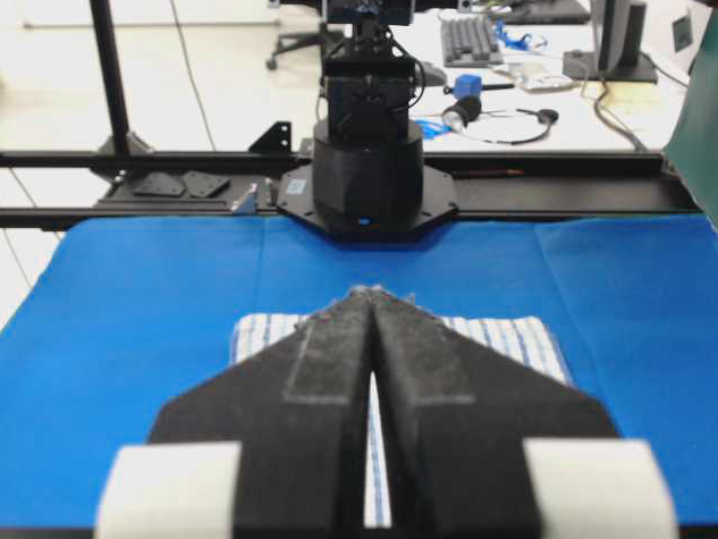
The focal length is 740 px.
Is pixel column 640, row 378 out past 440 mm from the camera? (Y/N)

Y

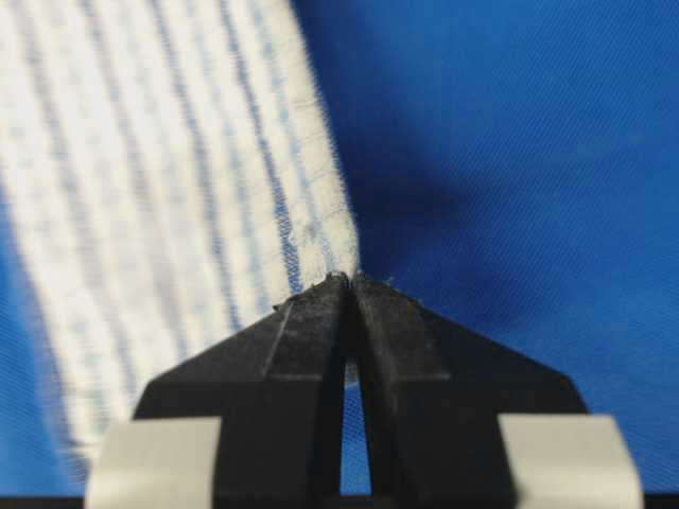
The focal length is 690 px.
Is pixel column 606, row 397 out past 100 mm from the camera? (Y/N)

Y

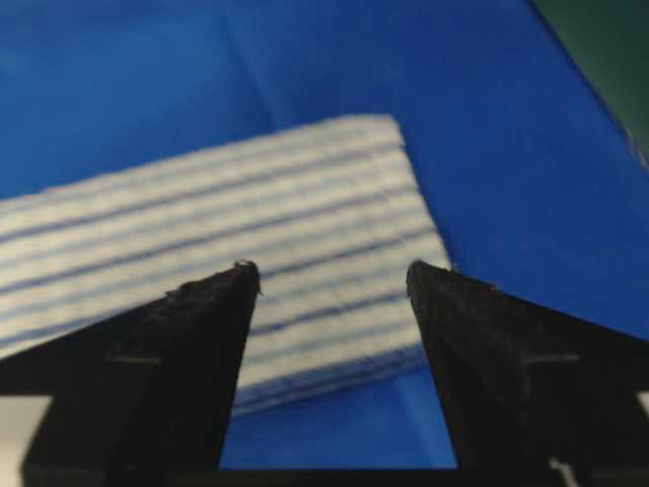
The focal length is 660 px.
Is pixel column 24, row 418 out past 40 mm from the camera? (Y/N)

Y

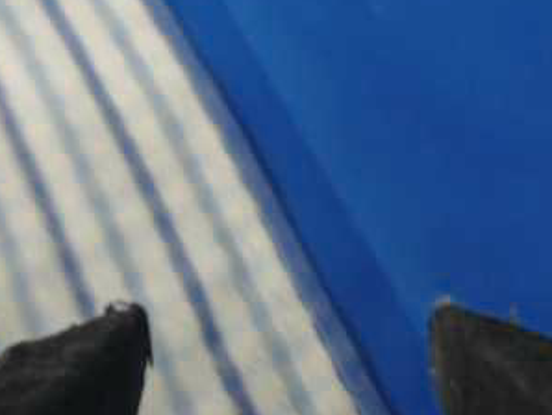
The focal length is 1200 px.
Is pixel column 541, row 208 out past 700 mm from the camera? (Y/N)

N

